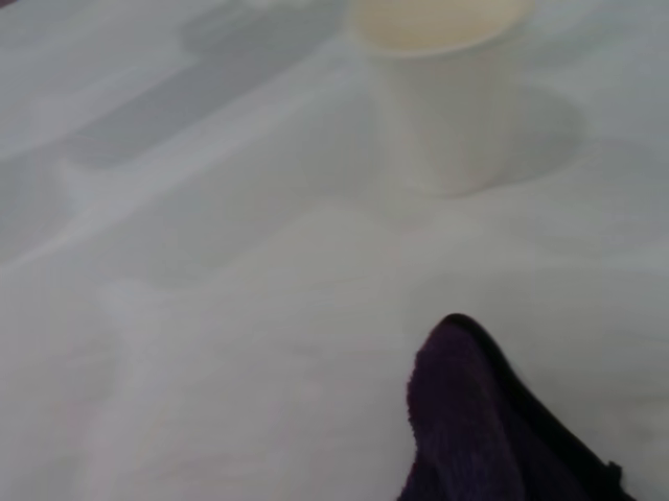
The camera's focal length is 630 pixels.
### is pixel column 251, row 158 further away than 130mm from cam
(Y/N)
Y

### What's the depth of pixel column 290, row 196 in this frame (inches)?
The depth is 11.6in.

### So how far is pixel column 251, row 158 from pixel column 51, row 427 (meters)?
Around 0.152m, point to point.

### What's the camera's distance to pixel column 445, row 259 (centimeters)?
Approximately 25.1cm.

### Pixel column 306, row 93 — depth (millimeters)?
Looks like 344mm.

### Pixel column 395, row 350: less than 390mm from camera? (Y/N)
Y

